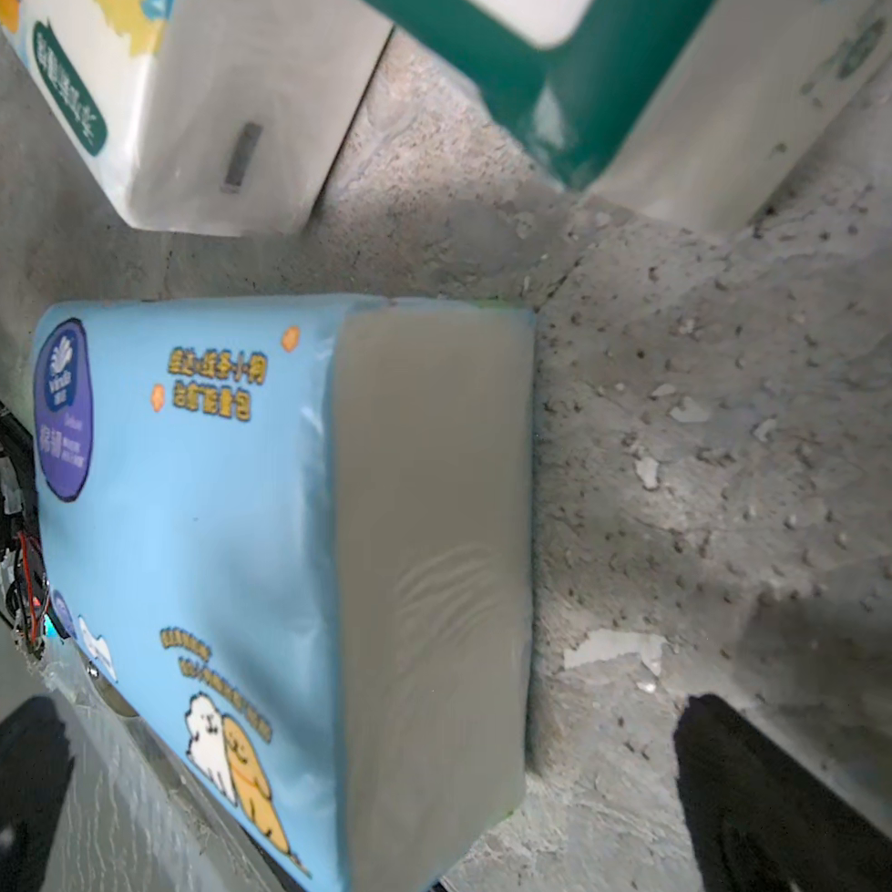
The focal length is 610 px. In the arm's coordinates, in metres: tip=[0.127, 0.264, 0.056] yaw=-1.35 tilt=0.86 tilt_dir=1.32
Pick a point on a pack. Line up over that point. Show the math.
Pack: at (272, 559)
Where the gripper would land: (407, 701)
Offset right in the picture ≈ -0.018 m
Offset up in the picture ≈ 0.021 m
Picture right, in the arm's axes = (cos(yaw), sin(yaw)) = (cos(-1.35), sin(-1.35)) = (0.219, -0.976)
Picture up, in the arm's axes = (-sin(yaw), cos(yaw)) = (0.976, 0.219)
Move = offset right · picture right + offset up · picture up = -0.018 · (0.219, -0.976) + 0.021 · (0.976, 0.219) = (0.017, 0.022) m
New position = tip + move = (0.127, 0.264) + (0.017, 0.022) = (0.144, 0.286) m
Distance to move = √(0.017² + 0.022²) = 0.028 m
Lined up to begin with (within 0.02 m)? 0.028 ≥ 0.02, so no
